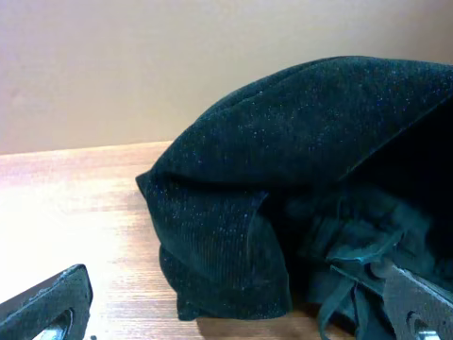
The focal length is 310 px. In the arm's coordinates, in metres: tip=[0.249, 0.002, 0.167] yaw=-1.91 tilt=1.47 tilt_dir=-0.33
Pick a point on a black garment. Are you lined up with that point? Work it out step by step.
Black garment: pixel (343, 150)
Where the gripper would land if lowered straight down: below the picture
Offset right in the picture ≈ 0.055 m
Offset up in the picture ≈ 0.094 m
Picture right, in the arm's axes = (cos(yaw), sin(yaw)) = (cos(-1.91), sin(-1.91)) = (-0.333, -0.943)
Picture up, in the arm's axes = (-sin(yaw), cos(yaw)) = (0.943, -0.333)
Move = offset right × picture right + offset up × picture up = 0.055 × (-0.333, -0.943) + 0.094 × (0.943, -0.333) = (0.070, -0.083) m
New position = tip + move = (0.249, 0.002) + (0.070, -0.083) = (0.319, -0.081) m
Length of the move = √(0.070² + (-0.083)²) = 0.109 m
Lined up (within 0.02 m)? 0.109 ≥ 0.02, so no
